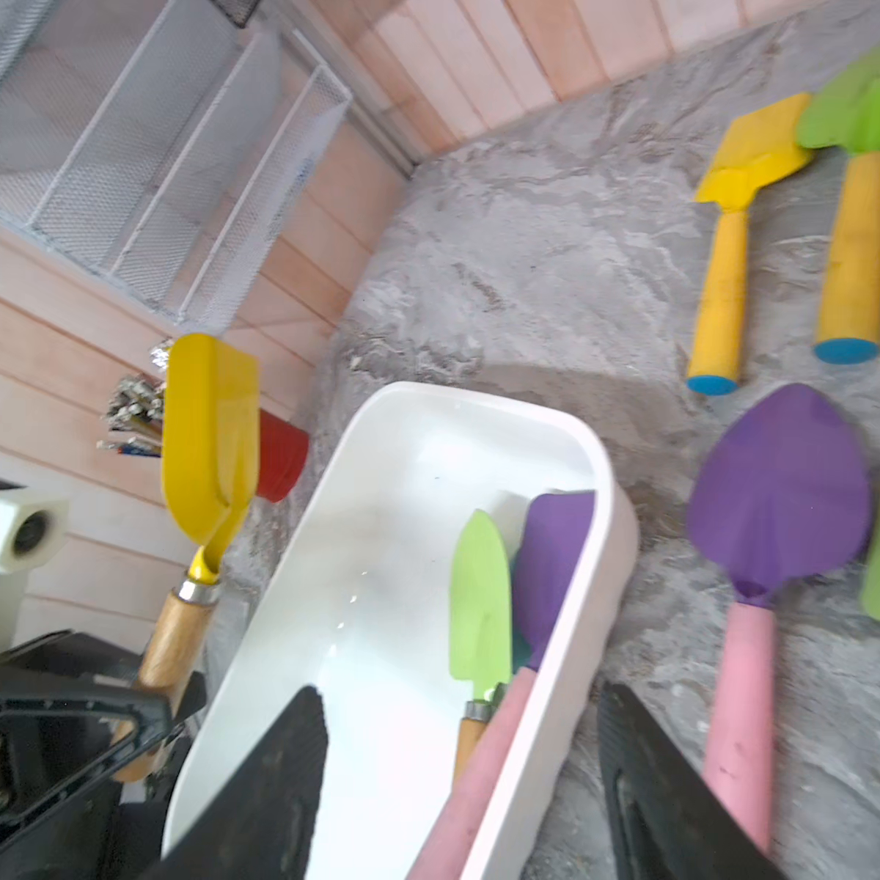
> Working up from the photo's lower edge, would the yellow shovel at column 213, row 377 be met later than the yellow-bladed wooden-handled shovel at column 756, row 157?
Options: yes | no
no
> Considering only the yellow-bladed wooden-handled shovel at column 756, row 157 and the pink handle at column 737, row 771, is the yellow-bladed wooden-handled shovel at column 756, row 157 in the background or the foreground?
Options: the foreground | the background
the background
> Swinging the camera left or right: which one points it more at the yellow-bladed wooden-handled shovel at column 756, row 157?
Options: right | left
right
> If I nudge the yellow-bladed wooden-handled shovel at column 756, row 157 away from the yellow shovel at column 213, row 377, which way does it travel in the photo, left or right?
Options: right | left
right
> If you subtract the horizontal image position of the yellow shovel at column 213, row 377 from that of the pink handle at column 737, row 771, measured from the left edge, is the result positive?
Options: yes | no
yes
